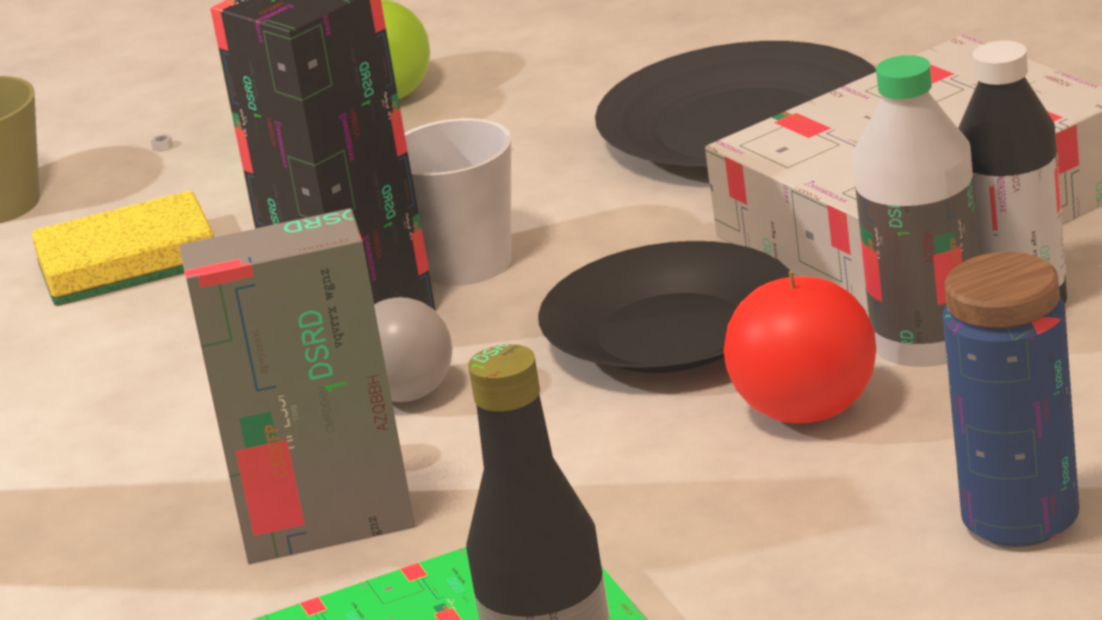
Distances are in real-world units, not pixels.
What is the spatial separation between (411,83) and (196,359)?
1.161 feet

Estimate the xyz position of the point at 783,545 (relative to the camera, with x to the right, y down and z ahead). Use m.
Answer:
(0.122, 0.124, 1.679)

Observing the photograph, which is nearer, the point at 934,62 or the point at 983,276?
the point at 983,276

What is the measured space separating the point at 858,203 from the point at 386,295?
306 millimetres

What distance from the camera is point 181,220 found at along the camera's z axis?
6.796 ft

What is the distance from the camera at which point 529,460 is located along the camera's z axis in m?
1.424

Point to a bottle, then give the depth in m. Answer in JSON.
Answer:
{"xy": [912, 212], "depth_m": 1.777}

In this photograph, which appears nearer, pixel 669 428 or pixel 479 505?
pixel 479 505

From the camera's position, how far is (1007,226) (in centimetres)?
182.4

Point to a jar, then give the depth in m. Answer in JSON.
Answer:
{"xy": [1011, 399], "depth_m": 1.599}

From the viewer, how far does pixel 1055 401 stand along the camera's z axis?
160.8 cm

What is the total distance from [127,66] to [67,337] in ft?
1.388

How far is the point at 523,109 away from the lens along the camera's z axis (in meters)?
2.210

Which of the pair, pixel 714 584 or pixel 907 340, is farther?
pixel 907 340

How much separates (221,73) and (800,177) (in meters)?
0.584

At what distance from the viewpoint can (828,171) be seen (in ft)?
6.290

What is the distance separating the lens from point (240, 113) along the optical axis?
1.898 meters

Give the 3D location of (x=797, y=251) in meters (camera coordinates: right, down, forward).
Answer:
(0.149, -0.036, 1.929)

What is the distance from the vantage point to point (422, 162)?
6.597ft
